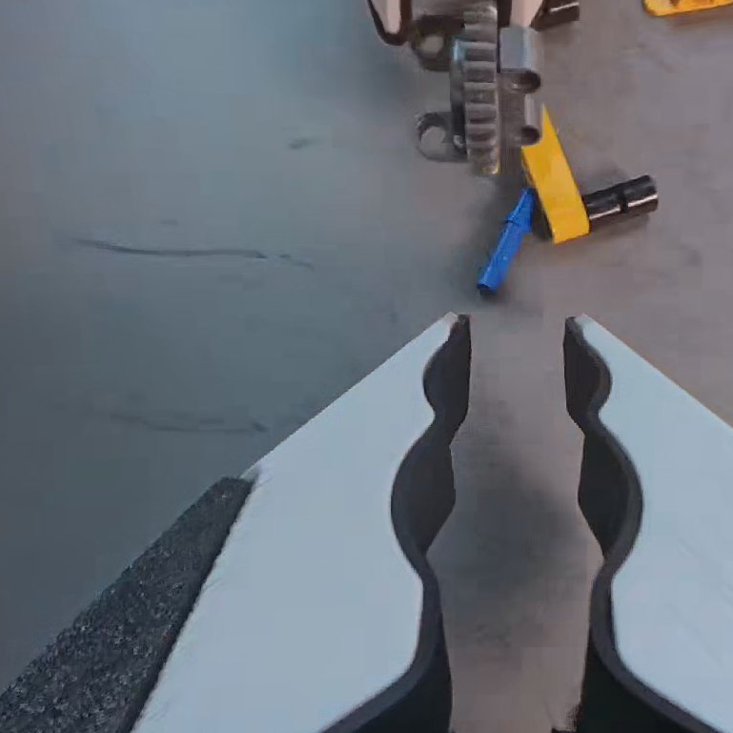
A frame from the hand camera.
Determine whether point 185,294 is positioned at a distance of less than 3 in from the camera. No.
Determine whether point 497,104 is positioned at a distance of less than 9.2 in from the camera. Yes.
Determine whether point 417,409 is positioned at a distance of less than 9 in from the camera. Yes.
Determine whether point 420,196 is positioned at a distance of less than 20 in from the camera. Yes.
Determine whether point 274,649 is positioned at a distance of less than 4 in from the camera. Yes.
